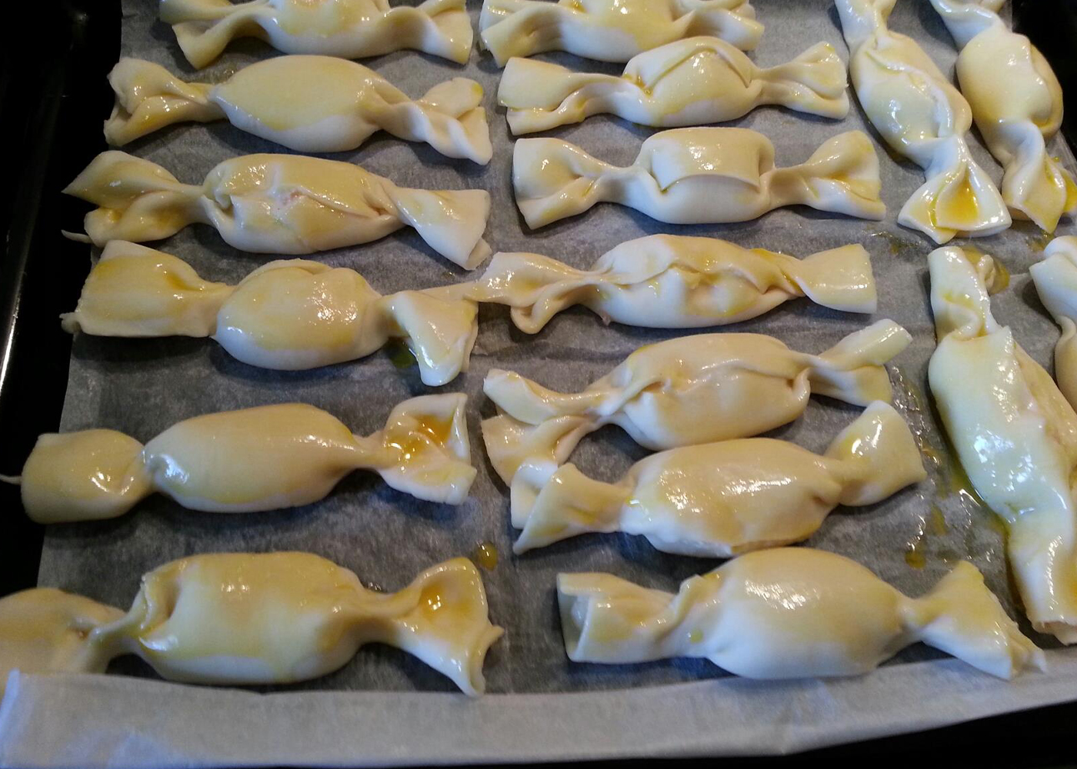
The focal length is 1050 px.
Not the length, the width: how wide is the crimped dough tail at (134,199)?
2.5 centimeters
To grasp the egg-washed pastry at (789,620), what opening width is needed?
3.3 centimeters
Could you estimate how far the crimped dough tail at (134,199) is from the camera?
31.9 centimeters
